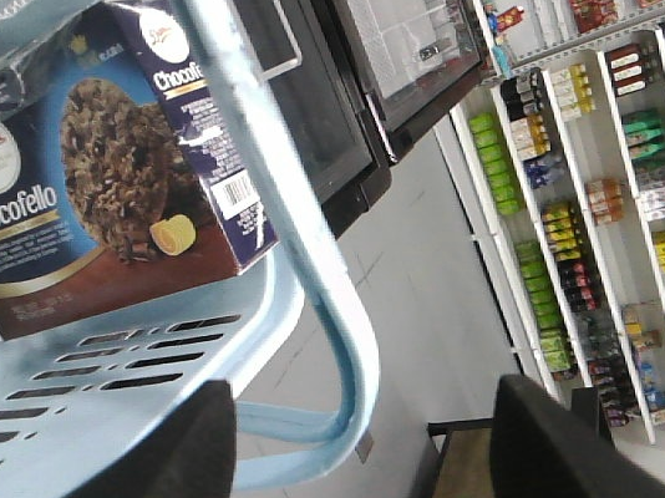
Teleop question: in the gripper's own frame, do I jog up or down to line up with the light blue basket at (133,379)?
down

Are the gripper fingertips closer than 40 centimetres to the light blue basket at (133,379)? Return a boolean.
true

